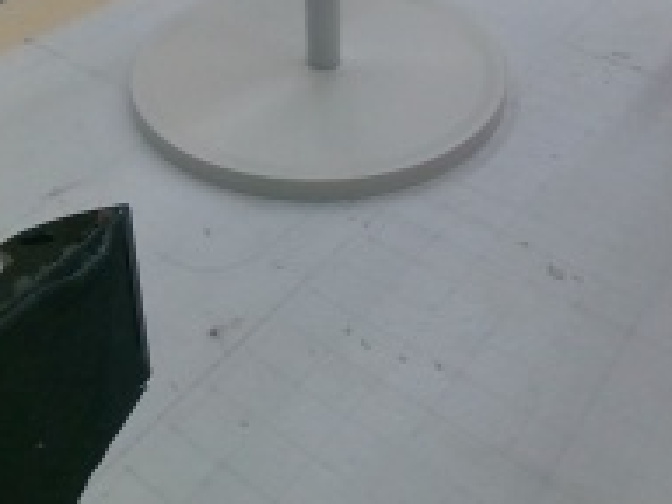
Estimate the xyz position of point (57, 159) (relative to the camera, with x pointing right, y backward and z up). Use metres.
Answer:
(-0.134, -0.388, 0.046)

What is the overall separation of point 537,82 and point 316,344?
0.228 metres

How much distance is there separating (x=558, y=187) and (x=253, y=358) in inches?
6.82

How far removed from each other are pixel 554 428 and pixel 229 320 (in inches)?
5.23

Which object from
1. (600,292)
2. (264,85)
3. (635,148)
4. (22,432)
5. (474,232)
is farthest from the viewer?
(264,85)

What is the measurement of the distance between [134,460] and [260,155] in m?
0.158

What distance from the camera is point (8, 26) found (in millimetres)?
514

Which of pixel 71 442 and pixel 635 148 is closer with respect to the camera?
pixel 71 442

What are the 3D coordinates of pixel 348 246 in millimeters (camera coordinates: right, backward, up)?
(7, -342, 3)

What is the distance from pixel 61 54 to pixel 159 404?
26.2cm

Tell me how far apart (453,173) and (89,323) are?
0.310 meters

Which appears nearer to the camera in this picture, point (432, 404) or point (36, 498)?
point (36, 498)

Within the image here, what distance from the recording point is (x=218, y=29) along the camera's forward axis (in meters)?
0.461

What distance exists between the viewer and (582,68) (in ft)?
1.469

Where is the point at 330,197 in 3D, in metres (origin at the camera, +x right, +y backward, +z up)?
(-0.001, -0.363, 0.026)

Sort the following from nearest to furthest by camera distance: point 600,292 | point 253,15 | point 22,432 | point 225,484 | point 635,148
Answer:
point 22,432
point 225,484
point 600,292
point 635,148
point 253,15

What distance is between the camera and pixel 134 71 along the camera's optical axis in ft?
1.404

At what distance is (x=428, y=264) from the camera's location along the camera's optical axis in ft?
1.091

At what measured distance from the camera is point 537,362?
29.3 cm

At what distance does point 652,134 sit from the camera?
39.9 centimetres

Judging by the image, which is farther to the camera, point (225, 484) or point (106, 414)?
point (225, 484)

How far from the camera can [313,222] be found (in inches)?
13.92

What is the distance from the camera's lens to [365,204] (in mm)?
361
